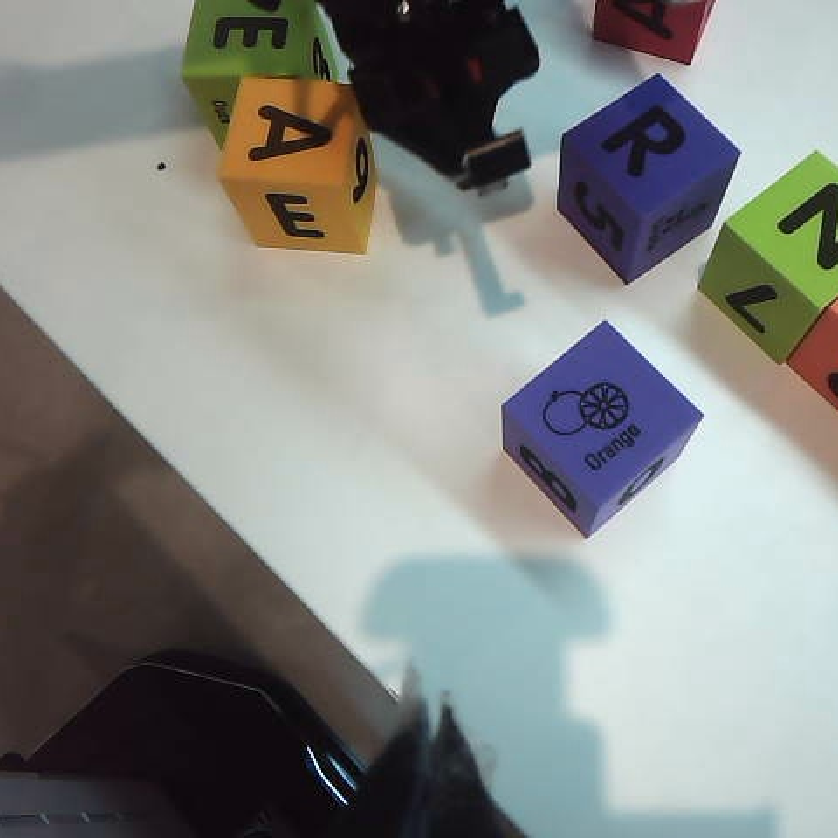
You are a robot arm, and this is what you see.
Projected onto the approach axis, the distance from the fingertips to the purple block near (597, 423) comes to 7.0 inches.
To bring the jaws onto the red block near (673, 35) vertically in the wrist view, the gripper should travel 1.5 inches up.
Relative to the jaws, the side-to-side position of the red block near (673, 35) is 3.2 inches right.
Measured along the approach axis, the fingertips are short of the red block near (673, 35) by 14.2 inches.
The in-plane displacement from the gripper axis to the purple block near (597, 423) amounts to 1.5 inches right and 2.7 inches down.
